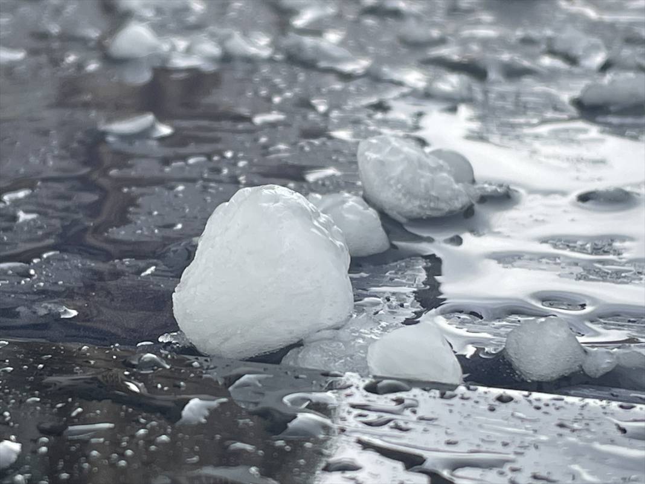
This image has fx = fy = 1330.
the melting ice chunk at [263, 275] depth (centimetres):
15.0
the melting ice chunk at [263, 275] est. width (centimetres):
2.1
